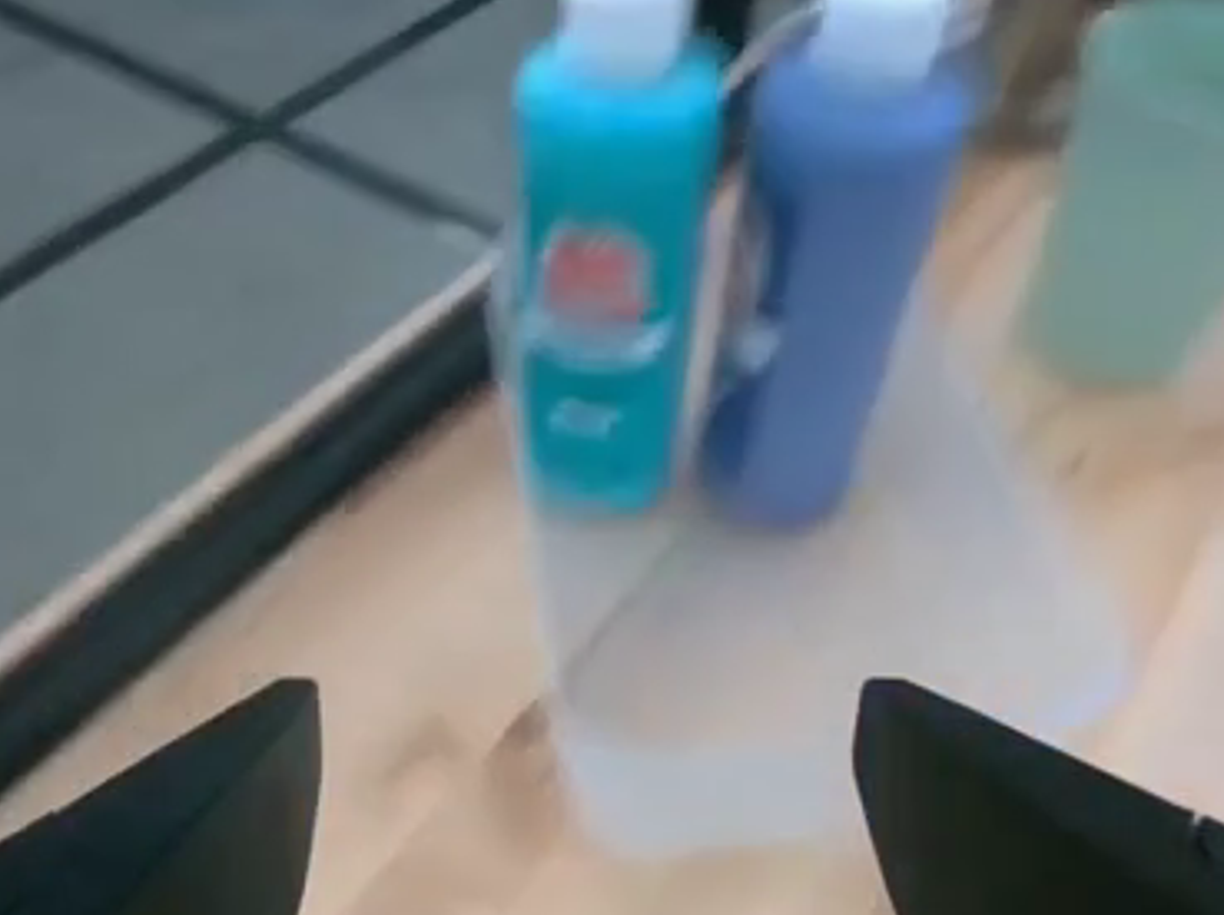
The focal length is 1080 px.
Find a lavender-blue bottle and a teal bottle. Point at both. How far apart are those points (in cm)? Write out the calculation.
Lavender-blue bottle: pixel (870, 101), depth ≈ 24.5 cm
Teal bottle: pixel (618, 81), depth ≈ 24.6 cm
Gap across the image ≈ 5.8 cm
Depth gap = 24.6 - 24.5 = 0.1 cm
Straight-line distance = √(gap across the image² + depth gap²) = √(5.8² + 0.1²) = 5.8 cm
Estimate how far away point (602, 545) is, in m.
0.339
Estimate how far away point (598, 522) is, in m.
0.345
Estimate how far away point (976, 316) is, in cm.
40.5
